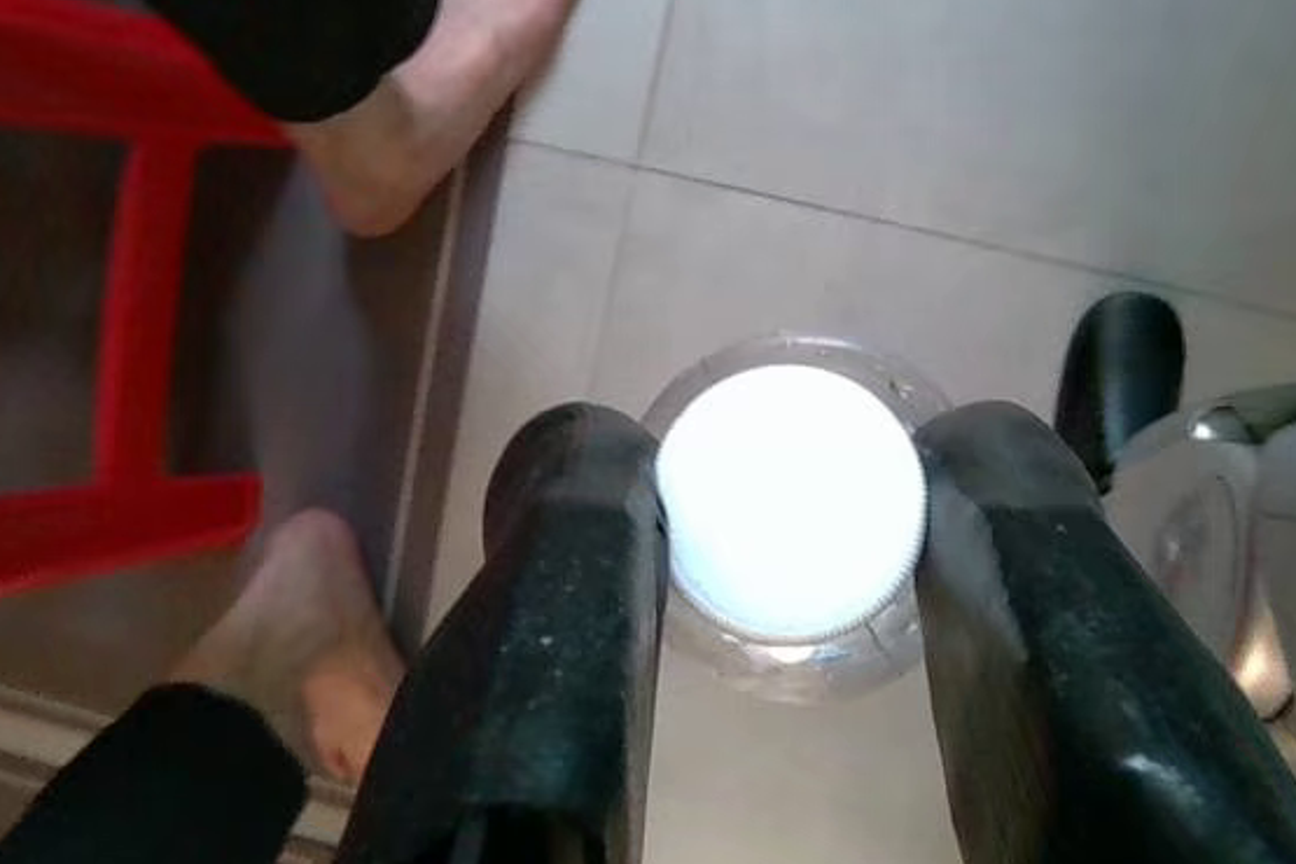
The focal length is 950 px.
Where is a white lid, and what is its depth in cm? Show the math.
Location: (792, 479)
Endpoints: (772, 368), (816, 638)
Apparent size = √((816 - 772)² + (638 - 368)²) = 274 px
True size ≈ 2.7 cm
Depth = focal length · true size / apparent size = 950 · 2.7 / 274 = 9.4 cm
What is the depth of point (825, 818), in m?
0.692
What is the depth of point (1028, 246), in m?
0.623
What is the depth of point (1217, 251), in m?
0.611
